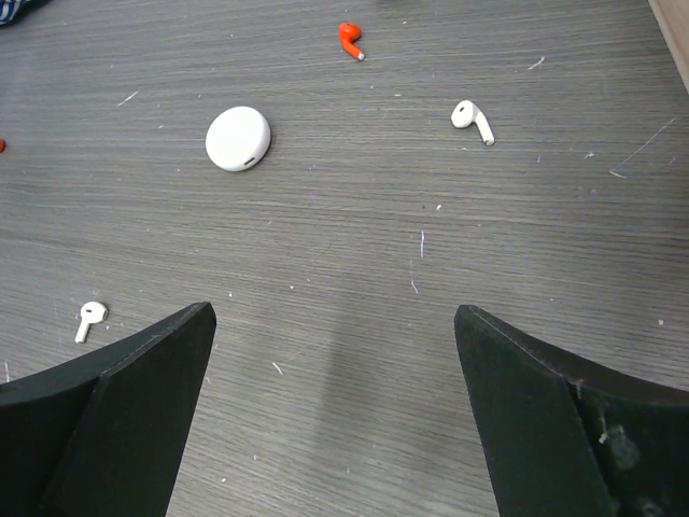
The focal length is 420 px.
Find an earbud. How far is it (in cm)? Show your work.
Pixel: (467, 113)
Endpoints: (454, 109), (491, 131)
Span in the image = √((491 - 454)² + (131 - 109)²) = 43 px
Physical span ≈ 2.6 cm
Depth = focal length × physical span / span in the image = 420 × 2.6 / 43 = 25.4 cm
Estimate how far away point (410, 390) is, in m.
0.226
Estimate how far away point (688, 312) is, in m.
0.196
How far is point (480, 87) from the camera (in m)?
0.269
